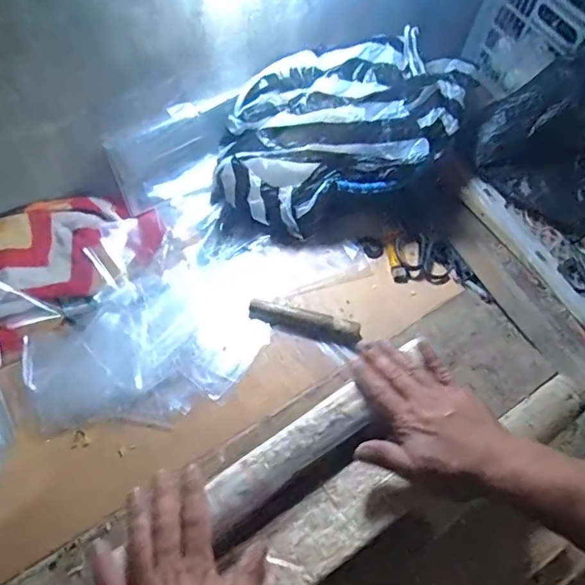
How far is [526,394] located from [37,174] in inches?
25.58

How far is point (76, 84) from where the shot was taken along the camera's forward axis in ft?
1.909

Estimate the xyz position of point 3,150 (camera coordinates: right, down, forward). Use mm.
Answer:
(-346, -170, 593)

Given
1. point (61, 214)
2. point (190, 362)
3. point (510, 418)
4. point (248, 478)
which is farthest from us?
point (61, 214)

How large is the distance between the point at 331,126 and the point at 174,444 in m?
0.438

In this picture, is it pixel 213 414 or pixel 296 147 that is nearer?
pixel 213 414

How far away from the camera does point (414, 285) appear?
687mm

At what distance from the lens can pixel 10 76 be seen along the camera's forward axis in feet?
1.773

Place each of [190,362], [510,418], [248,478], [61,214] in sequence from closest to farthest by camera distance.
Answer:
[248,478]
[510,418]
[190,362]
[61,214]

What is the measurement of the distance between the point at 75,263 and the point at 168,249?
123 millimetres

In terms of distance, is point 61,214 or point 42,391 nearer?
point 42,391

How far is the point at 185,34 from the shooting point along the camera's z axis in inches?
23.58

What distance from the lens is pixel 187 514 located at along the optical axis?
1.387 ft

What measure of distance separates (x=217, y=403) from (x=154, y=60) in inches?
16.60

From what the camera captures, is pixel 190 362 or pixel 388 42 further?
pixel 388 42

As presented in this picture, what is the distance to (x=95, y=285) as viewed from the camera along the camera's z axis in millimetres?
670

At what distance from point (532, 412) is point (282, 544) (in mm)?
304

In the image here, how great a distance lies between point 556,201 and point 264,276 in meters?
0.423

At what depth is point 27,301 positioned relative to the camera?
617 mm

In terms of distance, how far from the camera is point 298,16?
2.180 feet

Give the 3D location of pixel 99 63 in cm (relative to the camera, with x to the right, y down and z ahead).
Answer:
(-22.5, -26.6, 57.7)

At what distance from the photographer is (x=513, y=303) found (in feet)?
2.287

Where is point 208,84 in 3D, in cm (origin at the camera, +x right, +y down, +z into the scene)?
(-11.3, -27.9, 66.7)
